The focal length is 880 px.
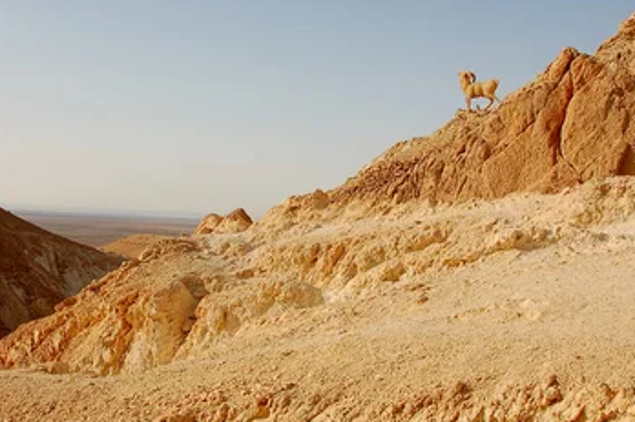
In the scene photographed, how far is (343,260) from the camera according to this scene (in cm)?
1552

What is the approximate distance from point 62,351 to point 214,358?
5116 millimetres

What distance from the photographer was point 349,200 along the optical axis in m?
19.9

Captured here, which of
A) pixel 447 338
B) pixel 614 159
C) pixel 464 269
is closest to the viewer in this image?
pixel 447 338

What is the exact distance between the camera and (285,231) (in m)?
19.2

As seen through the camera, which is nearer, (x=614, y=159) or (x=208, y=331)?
(x=208, y=331)

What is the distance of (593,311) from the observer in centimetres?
1055

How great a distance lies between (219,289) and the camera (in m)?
15.8

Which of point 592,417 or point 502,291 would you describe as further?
point 502,291

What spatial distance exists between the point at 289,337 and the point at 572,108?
843cm

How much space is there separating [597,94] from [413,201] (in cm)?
427

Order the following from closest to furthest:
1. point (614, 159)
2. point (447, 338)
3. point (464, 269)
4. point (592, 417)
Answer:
point (592, 417) → point (447, 338) → point (464, 269) → point (614, 159)

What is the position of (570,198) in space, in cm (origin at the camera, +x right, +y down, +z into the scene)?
(439, -23, 1544)

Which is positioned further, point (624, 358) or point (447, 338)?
point (447, 338)

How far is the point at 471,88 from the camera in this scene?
21043mm

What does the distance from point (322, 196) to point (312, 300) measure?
5.78 meters

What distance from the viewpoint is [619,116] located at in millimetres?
17493

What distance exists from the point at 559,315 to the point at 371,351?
7.51 ft

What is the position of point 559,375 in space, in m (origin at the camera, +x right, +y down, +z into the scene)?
(2.35, 1.59, 8.74)

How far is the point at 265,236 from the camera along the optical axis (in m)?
19.1

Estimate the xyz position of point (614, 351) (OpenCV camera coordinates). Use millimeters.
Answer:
(2959, 1398, 8984)

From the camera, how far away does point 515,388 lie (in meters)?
8.79

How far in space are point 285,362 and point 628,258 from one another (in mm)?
5033
